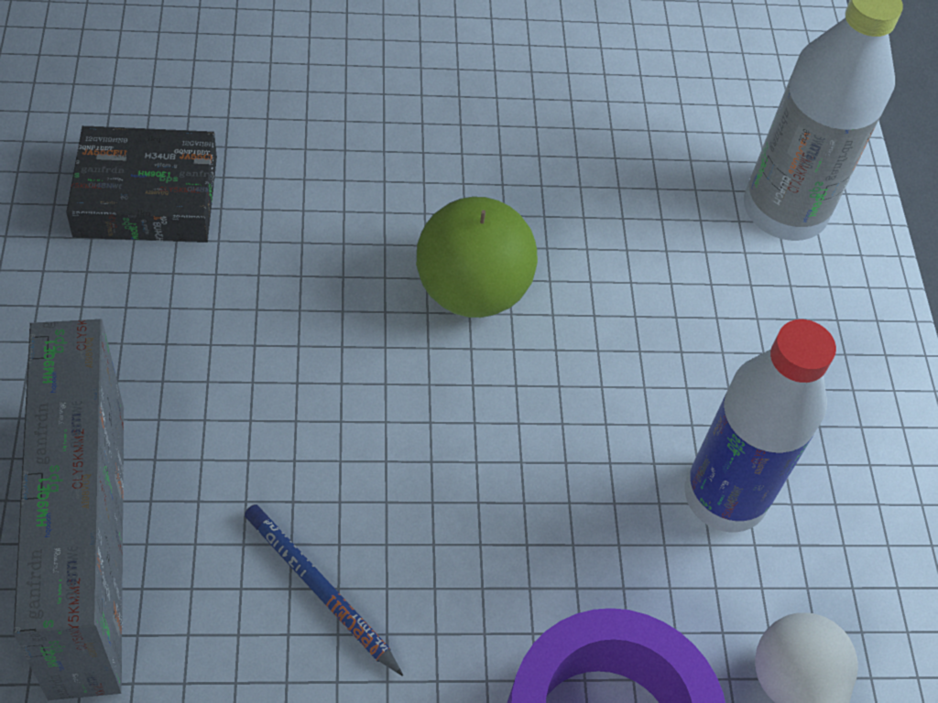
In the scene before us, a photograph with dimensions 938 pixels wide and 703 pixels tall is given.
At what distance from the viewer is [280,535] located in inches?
30.23

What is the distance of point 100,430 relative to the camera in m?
0.699

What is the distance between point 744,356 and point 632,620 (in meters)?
0.228

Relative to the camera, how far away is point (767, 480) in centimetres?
74.9

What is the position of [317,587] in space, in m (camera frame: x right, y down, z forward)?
(-0.084, 0.130, 0.753)

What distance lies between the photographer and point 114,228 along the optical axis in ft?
2.859

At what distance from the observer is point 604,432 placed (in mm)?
834

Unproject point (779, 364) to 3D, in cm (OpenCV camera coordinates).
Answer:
(15.6, 0.7, 68.4)

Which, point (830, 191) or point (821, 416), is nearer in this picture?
point (821, 416)

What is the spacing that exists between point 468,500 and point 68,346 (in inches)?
9.59

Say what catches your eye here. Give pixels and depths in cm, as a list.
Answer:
- pen [321, 588]: 75.2 cm

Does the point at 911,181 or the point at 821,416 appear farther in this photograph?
the point at 911,181

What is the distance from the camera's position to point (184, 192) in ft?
2.864

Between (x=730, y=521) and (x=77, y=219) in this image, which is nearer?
(x=730, y=521)

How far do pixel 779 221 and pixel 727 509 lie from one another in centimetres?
23.2

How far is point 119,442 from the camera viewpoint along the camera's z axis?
30.73 inches

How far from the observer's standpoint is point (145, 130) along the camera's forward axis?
899mm

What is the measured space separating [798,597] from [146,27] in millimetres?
602
